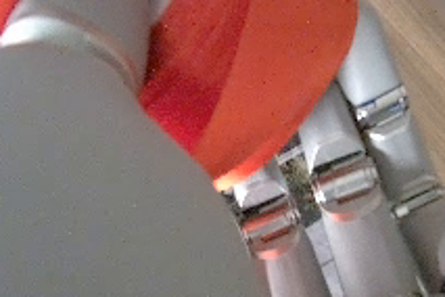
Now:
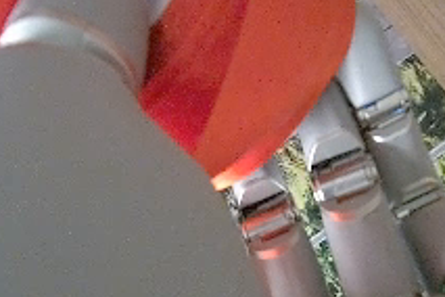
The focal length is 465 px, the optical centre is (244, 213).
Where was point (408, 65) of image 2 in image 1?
out of view
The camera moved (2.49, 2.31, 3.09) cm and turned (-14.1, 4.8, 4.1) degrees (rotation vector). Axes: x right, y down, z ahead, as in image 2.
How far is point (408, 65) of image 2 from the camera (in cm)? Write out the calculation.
Same point in image 1: out of view, so can't triangulate
Depth by eye ≈ 60.2 cm
